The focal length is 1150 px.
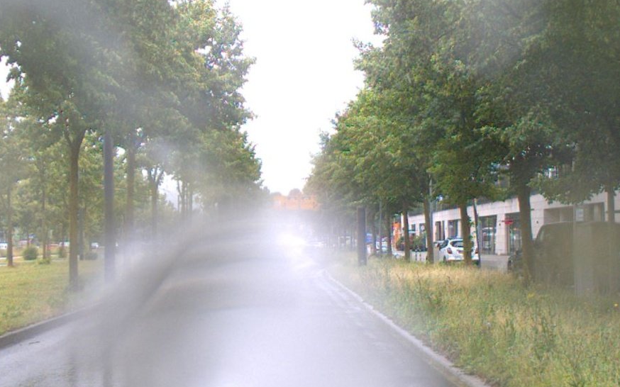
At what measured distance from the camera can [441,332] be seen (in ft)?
55.1

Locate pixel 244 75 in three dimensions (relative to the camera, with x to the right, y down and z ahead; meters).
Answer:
(-2.32, -3.97, 40.69)

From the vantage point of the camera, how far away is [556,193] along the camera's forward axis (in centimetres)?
2355

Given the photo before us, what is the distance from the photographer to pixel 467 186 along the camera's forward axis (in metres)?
33.0

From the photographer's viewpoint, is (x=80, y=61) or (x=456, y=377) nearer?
(x=456, y=377)

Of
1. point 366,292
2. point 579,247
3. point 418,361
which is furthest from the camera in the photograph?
point 366,292

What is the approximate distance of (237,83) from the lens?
40.0m

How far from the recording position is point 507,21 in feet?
69.2

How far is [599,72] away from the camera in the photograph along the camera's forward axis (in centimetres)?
1895

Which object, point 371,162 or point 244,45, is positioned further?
point 371,162

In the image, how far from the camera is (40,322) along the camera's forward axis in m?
19.1

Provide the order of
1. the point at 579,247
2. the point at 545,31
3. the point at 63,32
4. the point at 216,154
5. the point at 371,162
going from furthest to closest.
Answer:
1. the point at 216,154
2. the point at 371,162
3. the point at 579,247
4. the point at 63,32
5. the point at 545,31

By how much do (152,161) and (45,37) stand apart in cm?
2694

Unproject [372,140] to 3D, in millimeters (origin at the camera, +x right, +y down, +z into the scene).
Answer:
(2582, -2108, 47884)

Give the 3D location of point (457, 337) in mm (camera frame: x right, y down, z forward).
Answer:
(2067, 1923, 16033)

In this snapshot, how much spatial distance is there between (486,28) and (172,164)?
41423 millimetres

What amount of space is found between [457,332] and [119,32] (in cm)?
782

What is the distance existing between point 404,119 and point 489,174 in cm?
520

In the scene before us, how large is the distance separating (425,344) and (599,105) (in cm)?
506

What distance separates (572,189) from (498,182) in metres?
9.87

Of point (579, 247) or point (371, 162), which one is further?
point (371, 162)

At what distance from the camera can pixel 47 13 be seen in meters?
20.7

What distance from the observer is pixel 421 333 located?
18275 millimetres
